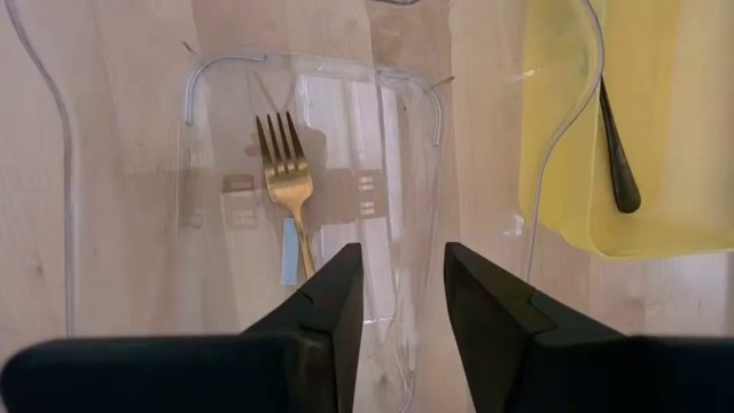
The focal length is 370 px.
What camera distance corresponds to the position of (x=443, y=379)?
245 millimetres

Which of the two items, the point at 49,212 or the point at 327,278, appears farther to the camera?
the point at 49,212

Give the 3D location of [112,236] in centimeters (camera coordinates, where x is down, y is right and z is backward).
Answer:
(1.5, -13.5, -19.8)

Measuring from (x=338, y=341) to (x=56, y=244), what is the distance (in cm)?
20.2

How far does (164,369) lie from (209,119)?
0.19m

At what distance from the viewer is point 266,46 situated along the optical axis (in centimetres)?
20.0

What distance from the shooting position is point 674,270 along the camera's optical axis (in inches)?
10.65

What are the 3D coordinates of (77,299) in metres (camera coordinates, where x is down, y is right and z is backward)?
(0.049, -0.155, -0.198)

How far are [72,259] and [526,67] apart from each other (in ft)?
0.92

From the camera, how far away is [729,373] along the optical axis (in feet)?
0.11

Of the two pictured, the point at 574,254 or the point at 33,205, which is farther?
the point at 574,254

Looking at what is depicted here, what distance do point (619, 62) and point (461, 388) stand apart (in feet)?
0.79

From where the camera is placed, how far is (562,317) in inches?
2.53

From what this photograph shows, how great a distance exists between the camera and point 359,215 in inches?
8.72

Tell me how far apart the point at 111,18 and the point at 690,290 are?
41.4 centimetres

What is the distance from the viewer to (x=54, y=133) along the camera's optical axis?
0.614ft

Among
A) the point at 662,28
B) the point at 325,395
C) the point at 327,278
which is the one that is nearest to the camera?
the point at 325,395

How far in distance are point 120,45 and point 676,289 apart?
393 mm

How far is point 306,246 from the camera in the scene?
0.708 ft

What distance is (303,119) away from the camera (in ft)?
0.68

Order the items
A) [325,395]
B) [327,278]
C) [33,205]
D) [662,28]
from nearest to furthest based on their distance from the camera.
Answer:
[325,395] < [327,278] < [33,205] < [662,28]

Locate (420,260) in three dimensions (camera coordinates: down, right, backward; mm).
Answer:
(33, 35, -232)

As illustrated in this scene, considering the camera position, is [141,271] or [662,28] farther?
[662,28]
